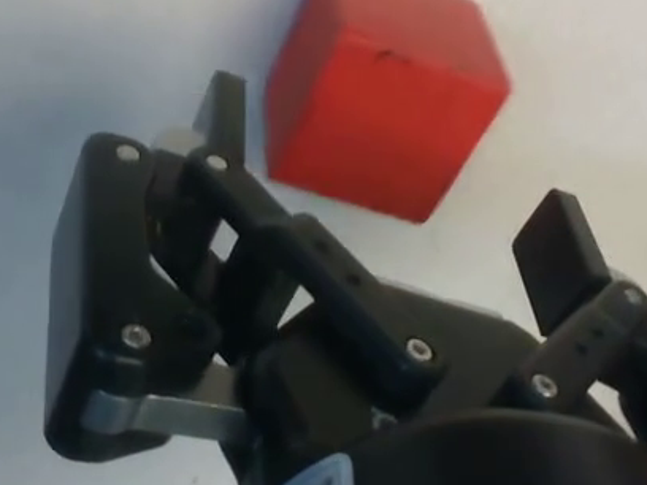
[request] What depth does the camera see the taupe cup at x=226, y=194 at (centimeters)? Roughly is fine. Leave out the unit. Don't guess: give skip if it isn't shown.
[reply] skip
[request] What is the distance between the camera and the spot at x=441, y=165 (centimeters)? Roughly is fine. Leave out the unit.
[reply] 27
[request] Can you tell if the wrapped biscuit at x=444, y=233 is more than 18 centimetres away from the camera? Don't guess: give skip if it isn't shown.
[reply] skip
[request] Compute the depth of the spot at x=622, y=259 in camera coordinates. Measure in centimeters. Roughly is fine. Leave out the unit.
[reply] 37
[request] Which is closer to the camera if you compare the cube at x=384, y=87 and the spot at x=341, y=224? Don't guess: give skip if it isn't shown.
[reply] cube at x=384, y=87
